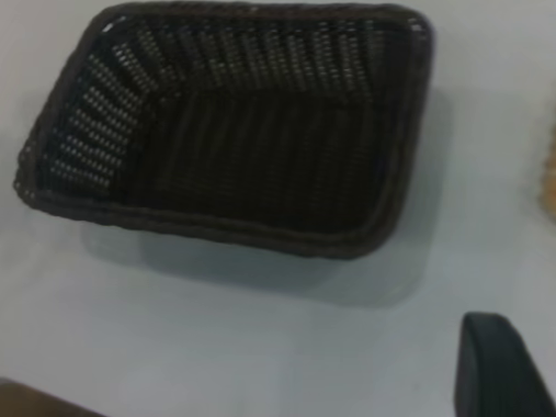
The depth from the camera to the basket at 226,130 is 586 mm.
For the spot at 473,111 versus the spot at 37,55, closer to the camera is the spot at 473,111.
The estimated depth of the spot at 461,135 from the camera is 522 mm.
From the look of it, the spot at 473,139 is 517 mm from the camera.
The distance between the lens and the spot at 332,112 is 560 mm.
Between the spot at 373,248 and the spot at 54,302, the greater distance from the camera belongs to the spot at 54,302.
